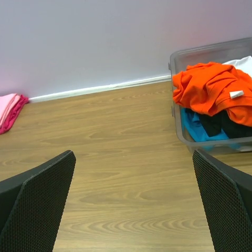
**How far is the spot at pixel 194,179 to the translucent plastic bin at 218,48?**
18.2 inches.

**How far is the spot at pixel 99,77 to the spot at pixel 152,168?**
18.2 inches.

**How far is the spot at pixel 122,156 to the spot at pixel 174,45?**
16.6 inches.

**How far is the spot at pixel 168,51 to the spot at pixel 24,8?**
19.0 inches.

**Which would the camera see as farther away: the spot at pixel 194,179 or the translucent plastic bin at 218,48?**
The translucent plastic bin at 218,48.

